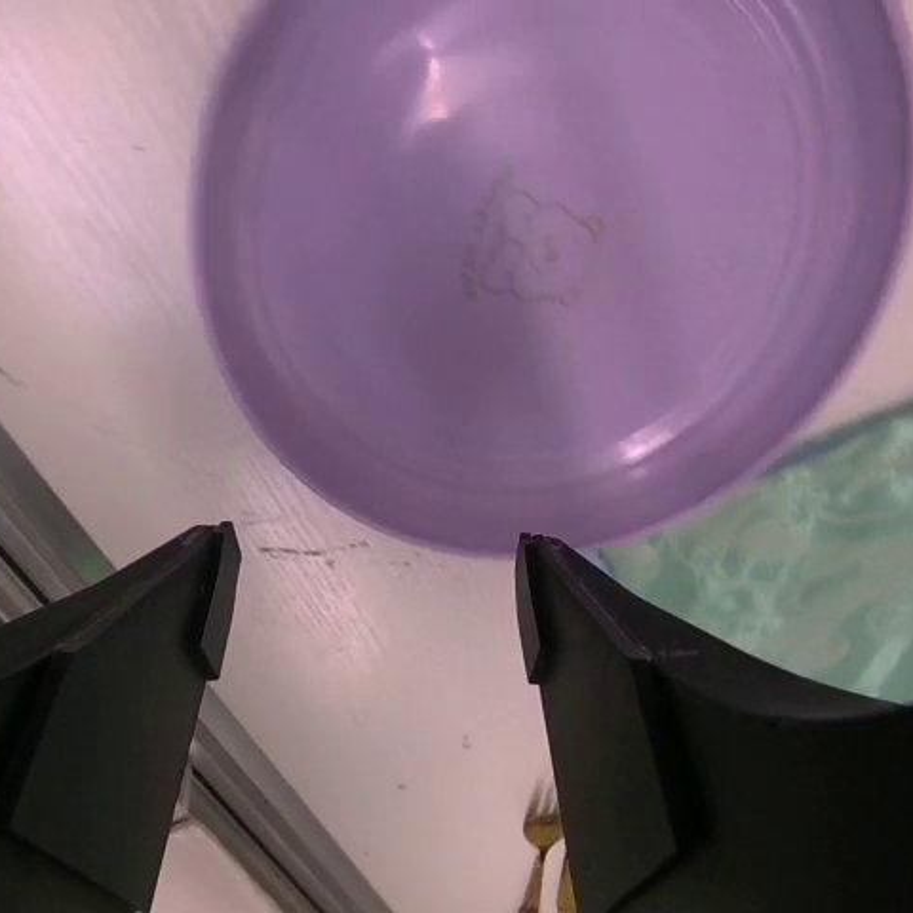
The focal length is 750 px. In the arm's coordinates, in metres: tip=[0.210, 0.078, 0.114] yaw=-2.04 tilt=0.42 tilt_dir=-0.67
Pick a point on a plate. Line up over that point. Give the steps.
Plate: at (543, 261)
Going straight down, the gripper lands at: (356, 371)
Offset right in the picture: about 0.057 m
Offset up in the picture: about 0.033 m
Picture right, in the arm's axes = (cos(yaw), sin(yaw)) = (cos(-2.04), sin(-2.04)) = (-0.452, -0.892)
Picture up, in the arm's axes = (-sin(yaw), cos(yaw)) = (0.892, -0.452)
Move = offset right * picture right + offset up * picture up = 0.057 * (-0.452, -0.892) + 0.033 * (0.892, -0.452) = (0.004, -0.066) m
New position = tip + move = (0.210, 0.078) + (0.004, -0.066) = (0.214, 0.012) m
Distance to move = sqrt(0.004^2 + (-0.066)^2) = 0.066 m
Already lined up (within 0.02 m)? 0.066 >= 0.02, so no
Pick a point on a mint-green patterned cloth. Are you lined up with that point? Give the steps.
Mint-green patterned cloth: at (854, 569)
Going straight down, the gripper lands at: (356, 371)
Offset right in the picture: about 0.194 m
Offset up in the picture: about -0.086 m
Picture right, in the arm's axes = (cos(yaw), sin(yaw)) = (cos(-2.04), sin(-2.04)) = (-0.452, -0.892)
Picture up, in the arm's axes = (-sin(yaw), cos(yaw)) = (0.892, -0.452)
Move = offset right * picture right + offset up * picture up = 0.194 * (-0.452, -0.892) + (-0.086) * (0.892, -0.452) = (-0.164, -0.134) m
New position = tip + move = (0.210, 0.078) + (-0.164, -0.134) = (0.046, -0.056) m
Distance to move = sqrt((-0.164)^2 + (-0.134)^2) = 0.212 m
Lined up (within 0.02 m)? 0.212 >= 0.02, so no
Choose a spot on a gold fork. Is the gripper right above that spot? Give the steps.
Gold fork: at (543, 822)
Going straight down, the gripper lands at: (356, 371)
Offset right in the picture: about 0.086 m
Offset up in the picture: about -0.236 m
Picture right, in the arm's axes = (cos(yaw), sin(yaw)) = (cos(-2.04), sin(-2.04)) = (-0.452, -0.892)
Picture up, in the arm's axes = (-sin(yaw), cos(yaw)) = (0.892, -0.452)
Move = offset right * picture right + offset up * picture up = 0.086 * (-0.452, -0.892) + (-0.236) * (0.892, -0.452) = (-0.249, 0.030) m
New position = tip + move = (0.210, 0.078) + (-0.249, 0.030) = (-0.039, 0.108) m
Distance to move = sqrt((-0.249)^2 + 0.030^2) = 0.251 m
Lined up (within 0.02 m)? 0.251 >= 0.02, so no
